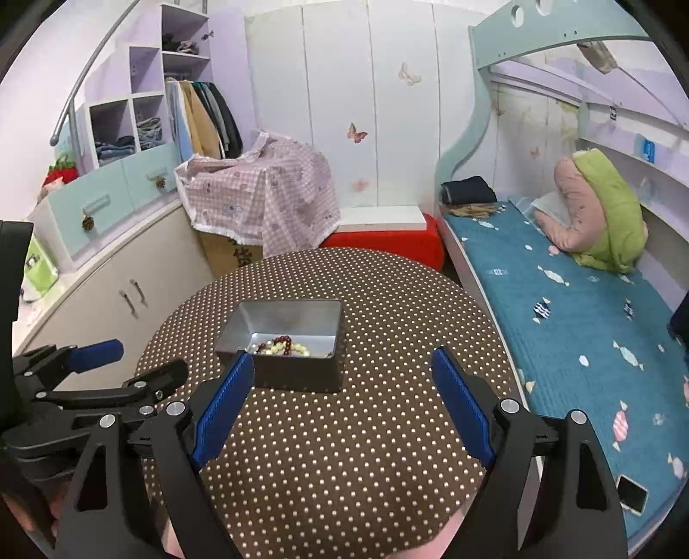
Q: how much further back is the point at <348, 204> compared to the point at <314, 211>
(Unit: m) Leave out the unit.
A: 0.359
Q: depth from camera for the point at <481, 287>
(Unit: m) Leave out the unit.
A: 0.901
Q: Is the point at <275, 208> in front of the point at <261, 443>, as seen from the camera? Return a boolean.
A: false
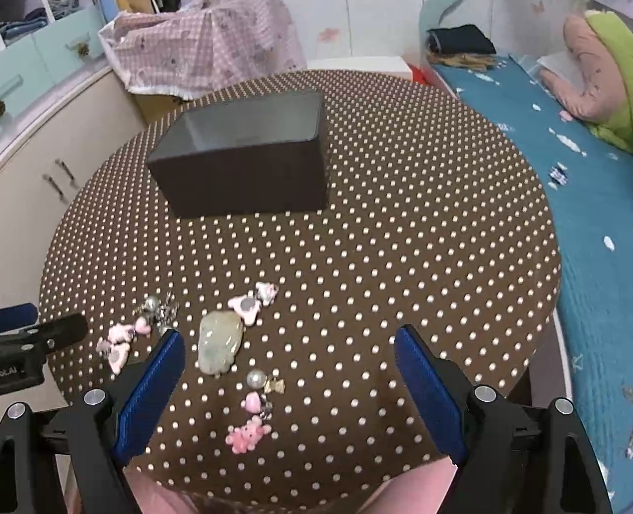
Q: how much further back is the point at <39, 278> compared to the point at <398, 247>
(Unit: m) Leave out the unit.
A: 0.382
Q: depth from camera for the point at <437, 144>
(Unit: m) Leave out the unit.
A: 0.289
Q: Is the point at <150, 105> in front of the point at <166, 456>, as seen from the camera? Return a boolean.
A: false
